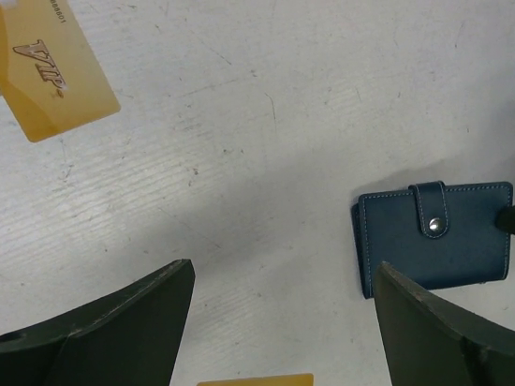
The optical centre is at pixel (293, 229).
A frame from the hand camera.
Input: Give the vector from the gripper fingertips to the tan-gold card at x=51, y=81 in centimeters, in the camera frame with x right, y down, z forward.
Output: (-13.5, -10.2, 6.0)
